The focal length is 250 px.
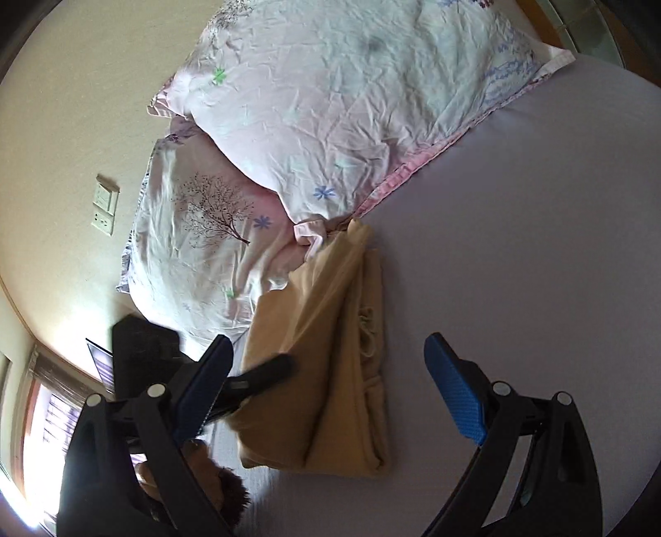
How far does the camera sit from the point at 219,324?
17.55 inches

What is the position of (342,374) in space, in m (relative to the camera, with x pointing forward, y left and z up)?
(0.185, -0.011, -0.081)

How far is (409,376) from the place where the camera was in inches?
6.82

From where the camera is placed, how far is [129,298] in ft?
2.301

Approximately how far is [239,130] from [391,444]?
13.71 inches

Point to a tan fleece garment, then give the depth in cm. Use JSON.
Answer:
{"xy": [331, 364], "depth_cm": 19.6}

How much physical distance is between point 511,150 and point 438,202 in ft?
0.316

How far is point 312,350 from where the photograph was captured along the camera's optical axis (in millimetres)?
187

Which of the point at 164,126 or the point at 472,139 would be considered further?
the point at 164,126

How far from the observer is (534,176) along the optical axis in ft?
0.477

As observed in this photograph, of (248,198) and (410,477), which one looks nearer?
(410,477)

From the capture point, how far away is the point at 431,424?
135 mm

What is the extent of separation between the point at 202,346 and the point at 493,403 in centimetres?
56.2

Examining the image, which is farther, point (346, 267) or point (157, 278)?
point (157, 278)

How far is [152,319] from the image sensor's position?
0.546 metres

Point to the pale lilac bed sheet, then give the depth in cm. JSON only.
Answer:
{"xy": [517, 248], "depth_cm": 14.3}

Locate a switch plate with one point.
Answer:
(105, 203)

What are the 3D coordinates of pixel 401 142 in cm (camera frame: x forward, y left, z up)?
(24.5, -8.1, 14.0)

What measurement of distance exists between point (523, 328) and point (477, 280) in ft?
0.176

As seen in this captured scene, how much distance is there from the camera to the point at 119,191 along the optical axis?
432mm
